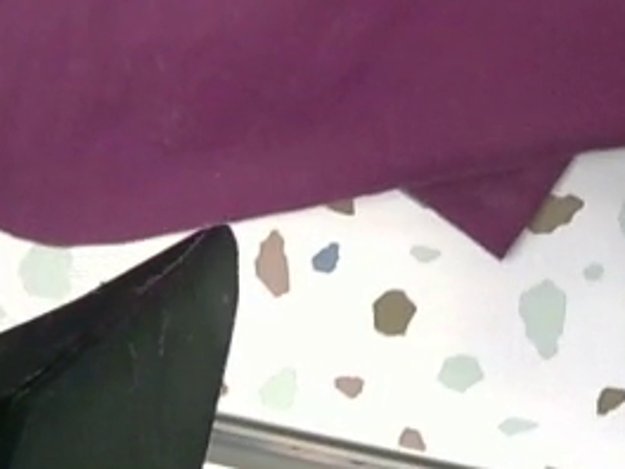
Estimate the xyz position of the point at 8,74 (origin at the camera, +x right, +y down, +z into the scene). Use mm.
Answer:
(-92, -50, 303)

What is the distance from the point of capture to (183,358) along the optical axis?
0.127 metres

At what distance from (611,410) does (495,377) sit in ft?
0.107

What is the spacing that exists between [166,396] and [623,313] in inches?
5.59

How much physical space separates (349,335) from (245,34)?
0.090m

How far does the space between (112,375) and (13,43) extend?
21.6 cm

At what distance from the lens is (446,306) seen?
0.833ft

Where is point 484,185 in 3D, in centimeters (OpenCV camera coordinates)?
(4.3, -1.2, 23.2)

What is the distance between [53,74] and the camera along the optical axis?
11.54 inches

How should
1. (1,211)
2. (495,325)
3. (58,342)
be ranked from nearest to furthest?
(58,342), (495,325), (1,211)

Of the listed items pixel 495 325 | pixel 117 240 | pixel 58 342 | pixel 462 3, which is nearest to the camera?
pixel 58 342

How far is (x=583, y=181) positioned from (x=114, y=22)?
0.460 ft

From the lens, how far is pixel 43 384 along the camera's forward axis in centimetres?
9.2

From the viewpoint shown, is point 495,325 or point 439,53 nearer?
point 439,53

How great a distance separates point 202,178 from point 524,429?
0.116 m

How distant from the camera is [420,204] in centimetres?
24.5

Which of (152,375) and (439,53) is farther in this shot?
(439,53)

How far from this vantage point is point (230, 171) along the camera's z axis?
27.2 cm

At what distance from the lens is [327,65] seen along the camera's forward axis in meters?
0.242

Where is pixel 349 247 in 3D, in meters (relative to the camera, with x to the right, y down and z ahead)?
(0.011, 0.003, 0.262)

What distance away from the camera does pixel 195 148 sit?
0.906 feet

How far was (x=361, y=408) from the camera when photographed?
284 mm
